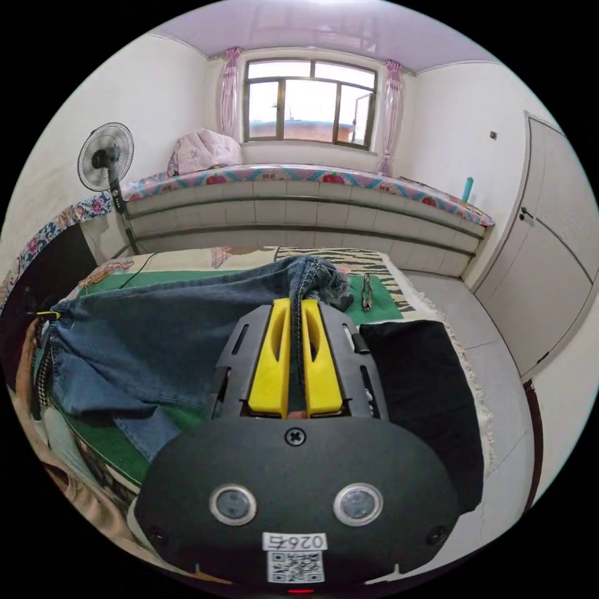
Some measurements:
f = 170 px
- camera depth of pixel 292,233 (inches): 53.6
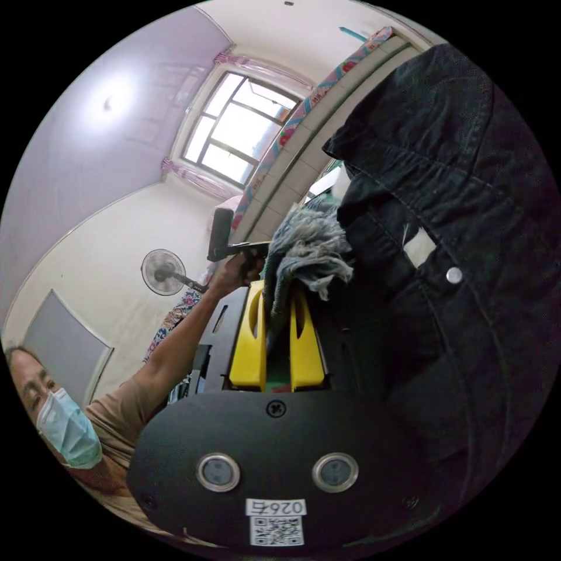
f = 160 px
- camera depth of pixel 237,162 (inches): 107.6
